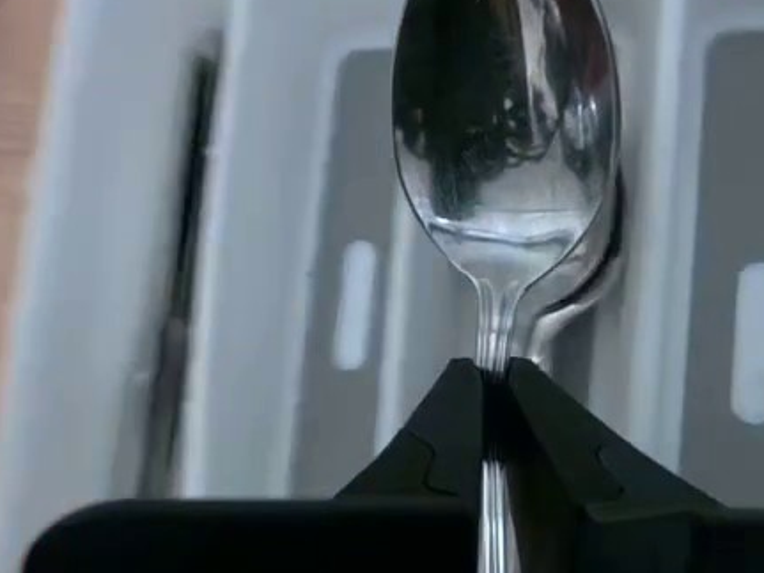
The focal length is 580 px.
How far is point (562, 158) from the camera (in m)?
0.107
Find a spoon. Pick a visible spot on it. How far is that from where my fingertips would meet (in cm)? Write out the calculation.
Where the fingertips would meet: at (490, 380), depth ~ 10.9 cm
Spoon: at (506, 73), depth ~ 10.8 cm
Ahead = object depth - fingertip depth = 10.8 - 10.9 = -0.1 cm
Right of the fingertips ~ 0.3 cm
Down from the fingertips ~ -5.8 cm
Total distance = sqrt(ahead**2 + right**2 + down**2) = sqrt((-0.1)**2 + 0.3**2 + (-5.8)**2) = 5.8 cm
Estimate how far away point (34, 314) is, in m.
0.176
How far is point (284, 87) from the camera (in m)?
0.185
